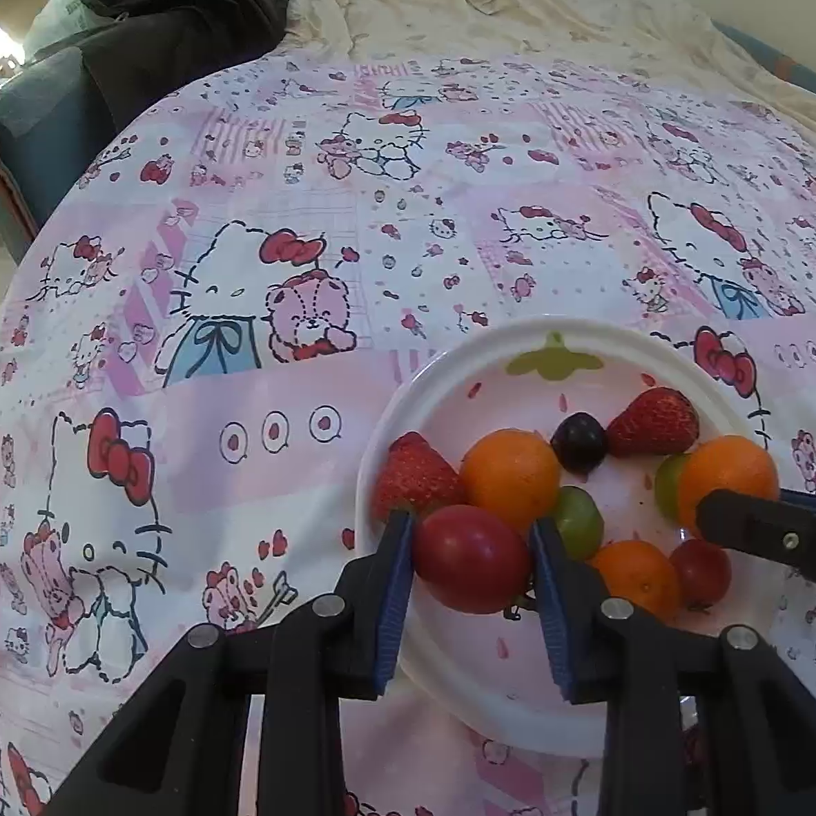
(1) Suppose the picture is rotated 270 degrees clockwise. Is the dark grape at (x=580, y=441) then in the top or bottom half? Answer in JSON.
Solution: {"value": "top"}
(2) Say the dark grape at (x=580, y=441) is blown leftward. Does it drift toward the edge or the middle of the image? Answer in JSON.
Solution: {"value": "the middle"}
